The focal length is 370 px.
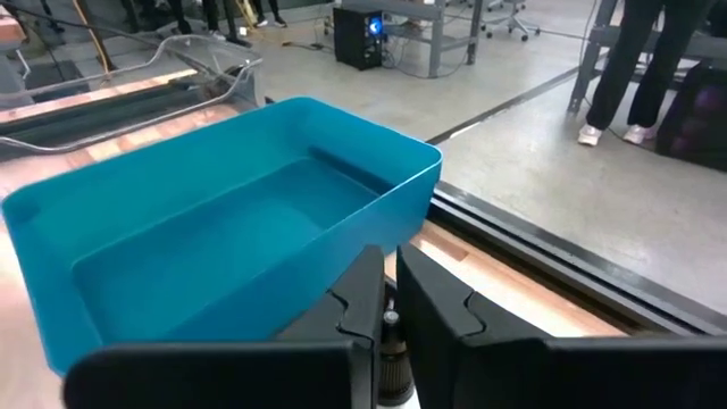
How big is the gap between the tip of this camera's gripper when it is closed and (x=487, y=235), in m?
0.189

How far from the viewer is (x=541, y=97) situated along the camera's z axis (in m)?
2.813

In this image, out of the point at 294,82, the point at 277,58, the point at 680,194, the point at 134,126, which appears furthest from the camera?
the point at 277,58

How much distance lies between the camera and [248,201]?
34.4 cm

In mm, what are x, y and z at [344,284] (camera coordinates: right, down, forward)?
(-4, 17, 78)

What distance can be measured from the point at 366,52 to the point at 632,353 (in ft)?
11.400

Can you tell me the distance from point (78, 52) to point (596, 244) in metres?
4.399

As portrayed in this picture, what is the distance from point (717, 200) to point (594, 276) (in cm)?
213.9

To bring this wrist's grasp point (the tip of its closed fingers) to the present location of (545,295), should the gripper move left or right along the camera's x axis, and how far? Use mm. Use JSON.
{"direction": "right", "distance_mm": 115}

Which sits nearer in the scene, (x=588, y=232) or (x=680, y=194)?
(x=588, y=232)

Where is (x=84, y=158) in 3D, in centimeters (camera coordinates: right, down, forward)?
(-31.7, -4.9, 41.6)

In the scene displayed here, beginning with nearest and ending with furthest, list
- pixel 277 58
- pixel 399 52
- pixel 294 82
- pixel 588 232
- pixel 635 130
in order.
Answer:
pixel 588 232, pixel 635 130, pixel 294 82, pixel 399 52, pixel 277 58

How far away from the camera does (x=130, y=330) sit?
0.234 metres

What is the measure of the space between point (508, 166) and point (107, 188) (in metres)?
2.002

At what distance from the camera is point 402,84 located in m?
3.021

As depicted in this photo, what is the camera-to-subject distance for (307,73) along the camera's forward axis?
328.2 centimetres

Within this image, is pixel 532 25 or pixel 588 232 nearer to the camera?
pixel 588 232

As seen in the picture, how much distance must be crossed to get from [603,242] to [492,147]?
85.8cm

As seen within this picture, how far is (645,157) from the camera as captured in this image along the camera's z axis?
207.3 centimetres

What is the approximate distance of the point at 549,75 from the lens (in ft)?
10.288

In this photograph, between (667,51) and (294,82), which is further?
(294,82)

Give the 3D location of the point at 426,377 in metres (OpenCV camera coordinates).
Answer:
(0.014, 0.037, 0.078)

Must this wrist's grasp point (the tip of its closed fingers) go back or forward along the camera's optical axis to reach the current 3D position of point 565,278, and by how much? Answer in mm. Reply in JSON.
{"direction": "forward", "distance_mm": 137}

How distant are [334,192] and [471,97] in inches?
105.16

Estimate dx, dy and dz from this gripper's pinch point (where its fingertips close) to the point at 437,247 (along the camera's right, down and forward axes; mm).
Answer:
(49, 17, 184)

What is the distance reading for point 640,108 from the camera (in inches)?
79.95

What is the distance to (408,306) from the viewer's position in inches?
3.59
